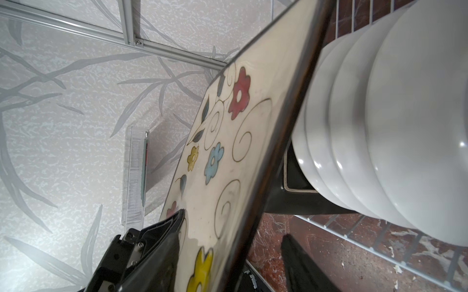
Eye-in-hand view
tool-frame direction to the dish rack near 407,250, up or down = Down
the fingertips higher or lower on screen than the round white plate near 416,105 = Lower
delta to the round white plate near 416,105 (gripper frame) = Right 13.3 cm, up 6.0 cm, forward 5.1 cm
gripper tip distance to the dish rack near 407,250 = 30.6 cm
